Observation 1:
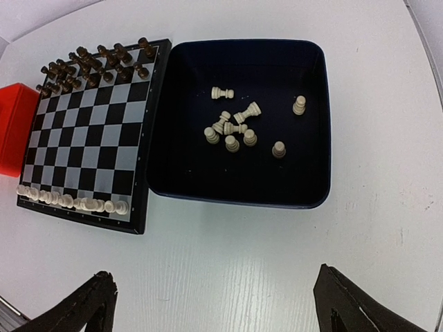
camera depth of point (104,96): 0.32 m
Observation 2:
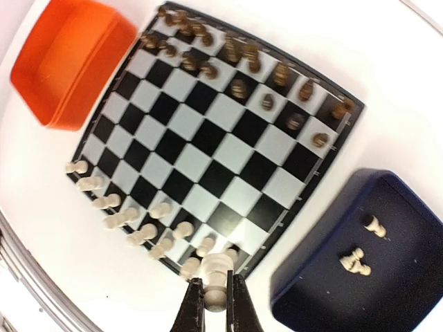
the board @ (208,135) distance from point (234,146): 0.03 m
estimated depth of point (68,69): 0.31 m
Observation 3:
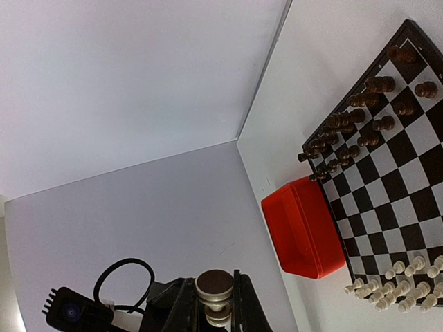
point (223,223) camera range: 0.76 m
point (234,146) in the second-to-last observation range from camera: 0.25 m
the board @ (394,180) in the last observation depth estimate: 0.21 m
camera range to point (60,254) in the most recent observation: 0.66 m
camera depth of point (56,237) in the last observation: 0.68 m
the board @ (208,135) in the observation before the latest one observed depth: 0.25 m
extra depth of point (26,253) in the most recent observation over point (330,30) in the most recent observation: 0.38 m
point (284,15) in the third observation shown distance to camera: 0.36 m
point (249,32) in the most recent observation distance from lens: 0.41 m
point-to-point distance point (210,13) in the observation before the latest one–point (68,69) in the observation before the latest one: 0.24 m
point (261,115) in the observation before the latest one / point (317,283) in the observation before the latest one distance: 0.21 m
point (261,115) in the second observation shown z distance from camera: 0.24 m
